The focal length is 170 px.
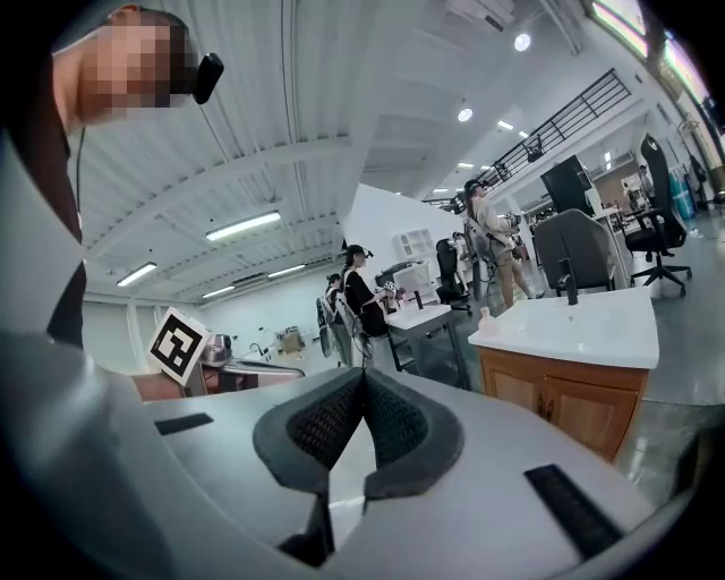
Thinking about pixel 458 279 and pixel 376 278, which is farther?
pixel 376 278

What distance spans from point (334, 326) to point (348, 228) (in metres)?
2.00

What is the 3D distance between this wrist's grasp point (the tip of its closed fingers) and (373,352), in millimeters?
1564

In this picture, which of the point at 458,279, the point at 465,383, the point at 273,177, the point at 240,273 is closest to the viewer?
the point at 465,383

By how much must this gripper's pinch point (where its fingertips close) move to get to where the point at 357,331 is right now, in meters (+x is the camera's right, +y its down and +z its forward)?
(-0.044, 0.359, 1.402)

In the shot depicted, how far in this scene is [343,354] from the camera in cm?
253.1

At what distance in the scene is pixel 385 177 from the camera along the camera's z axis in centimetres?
661.1

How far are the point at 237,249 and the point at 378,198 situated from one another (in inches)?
142.53

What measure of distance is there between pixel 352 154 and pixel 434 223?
11.376 ft

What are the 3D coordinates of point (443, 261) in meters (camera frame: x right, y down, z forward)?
(1.123, -0.344, 2.246)

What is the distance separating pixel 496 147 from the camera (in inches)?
155.90

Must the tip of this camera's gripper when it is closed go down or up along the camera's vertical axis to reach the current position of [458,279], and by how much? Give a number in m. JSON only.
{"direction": "up", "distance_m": 0.148}

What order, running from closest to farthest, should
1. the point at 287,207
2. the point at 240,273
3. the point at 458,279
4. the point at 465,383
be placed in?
the point at 465,383
the point at 458,279
the point at 287,207
the point at 240,273

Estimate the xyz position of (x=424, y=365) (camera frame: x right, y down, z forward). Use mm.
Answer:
(450, 587, 1152)

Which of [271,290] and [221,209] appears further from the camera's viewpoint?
[271,290]

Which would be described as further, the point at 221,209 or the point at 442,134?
the point at 442,134

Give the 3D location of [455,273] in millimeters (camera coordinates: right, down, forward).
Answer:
(1367, -179, 2333)

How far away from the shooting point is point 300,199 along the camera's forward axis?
8.781 ft

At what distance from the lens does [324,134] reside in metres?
1.55

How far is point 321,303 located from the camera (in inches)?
99.05

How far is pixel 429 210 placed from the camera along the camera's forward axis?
4.59 m

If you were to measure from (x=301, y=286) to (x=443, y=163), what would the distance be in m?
7.13

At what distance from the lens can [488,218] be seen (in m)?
1.38

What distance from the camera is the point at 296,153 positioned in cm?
153.5

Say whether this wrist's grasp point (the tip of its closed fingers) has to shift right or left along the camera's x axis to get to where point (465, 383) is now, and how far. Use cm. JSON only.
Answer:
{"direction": "right", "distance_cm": 85.1}

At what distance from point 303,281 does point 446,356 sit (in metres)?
4.84

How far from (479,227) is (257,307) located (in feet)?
18.94
